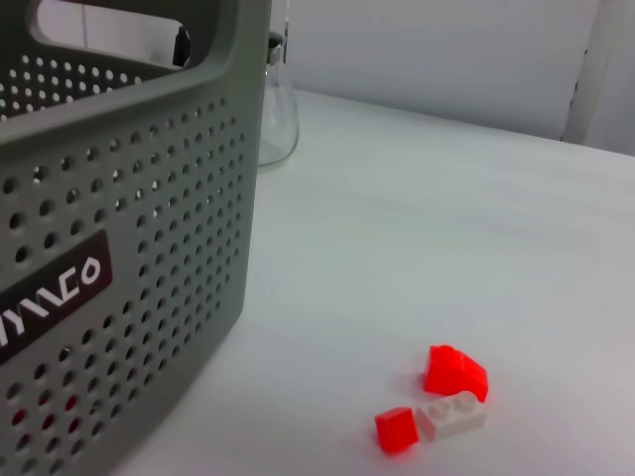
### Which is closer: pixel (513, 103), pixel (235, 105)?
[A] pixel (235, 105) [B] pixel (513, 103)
A

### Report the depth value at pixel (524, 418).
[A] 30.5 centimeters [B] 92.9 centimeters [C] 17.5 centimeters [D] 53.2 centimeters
A

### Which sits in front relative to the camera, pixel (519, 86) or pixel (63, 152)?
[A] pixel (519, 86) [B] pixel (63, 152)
B

